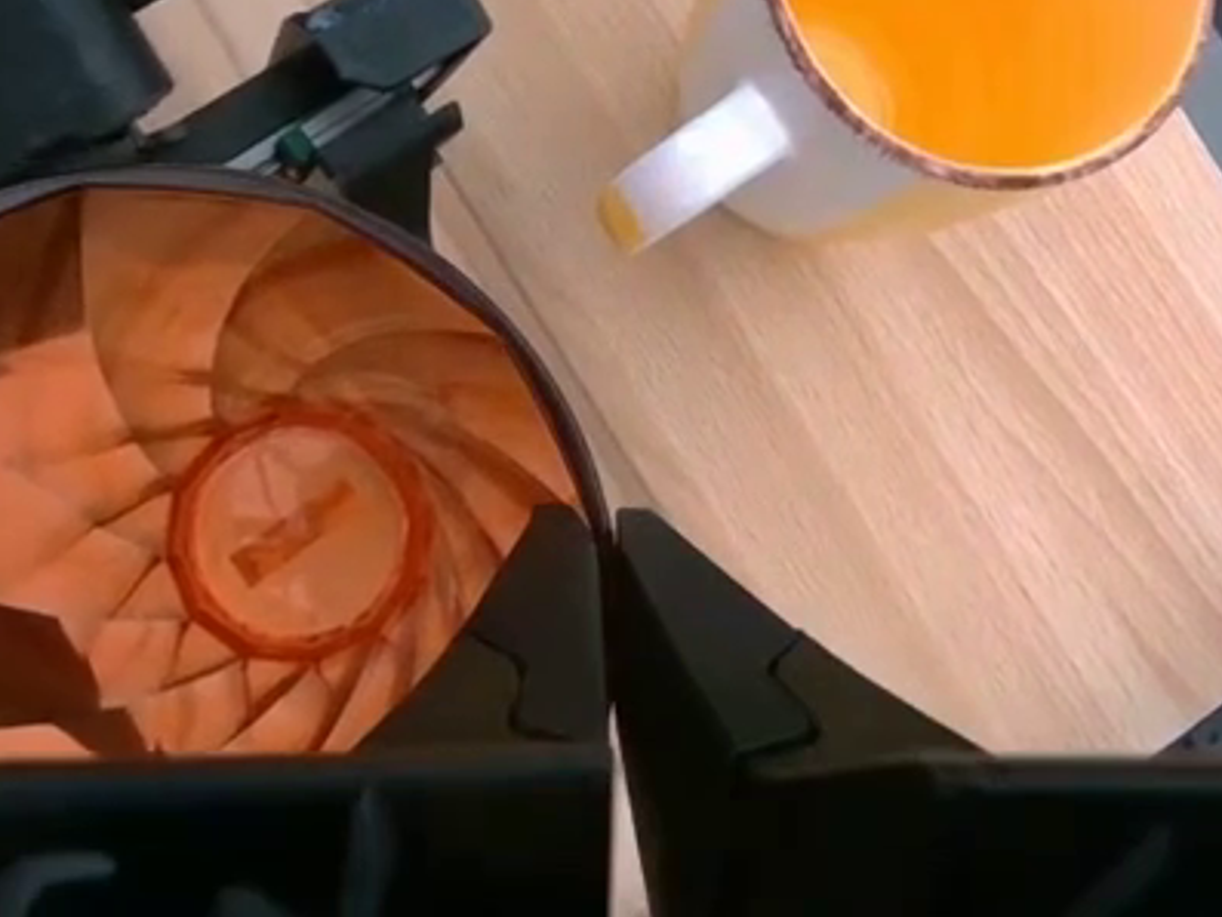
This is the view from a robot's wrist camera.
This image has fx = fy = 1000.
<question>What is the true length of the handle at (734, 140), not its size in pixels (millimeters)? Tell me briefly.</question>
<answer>Around 41mm, longest side.</answer>
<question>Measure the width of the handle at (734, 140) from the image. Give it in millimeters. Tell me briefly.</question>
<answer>About 15mm.</answer>
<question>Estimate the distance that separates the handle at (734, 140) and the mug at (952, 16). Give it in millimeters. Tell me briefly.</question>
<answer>About 71mm.</answer>
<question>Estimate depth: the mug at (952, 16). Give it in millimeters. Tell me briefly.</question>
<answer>It's about 215mm away.</answer>
